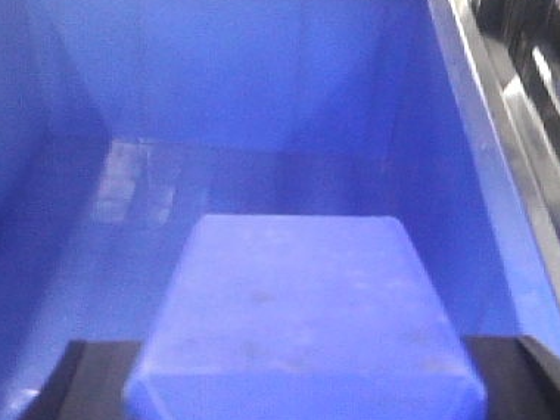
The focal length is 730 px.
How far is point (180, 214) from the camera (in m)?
0.594
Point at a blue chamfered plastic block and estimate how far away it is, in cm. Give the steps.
Location: (305, 391)
Opposite edges: (126, 391), (482, 391)
Apparent size = 482 - 126 = 356 px
Real size ≈ 3.8 cm
Distance = focal length × real size / apparent size = 730 × 3.8 / 356 = 7.8 cm
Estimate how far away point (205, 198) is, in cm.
61.4
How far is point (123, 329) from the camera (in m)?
0.491
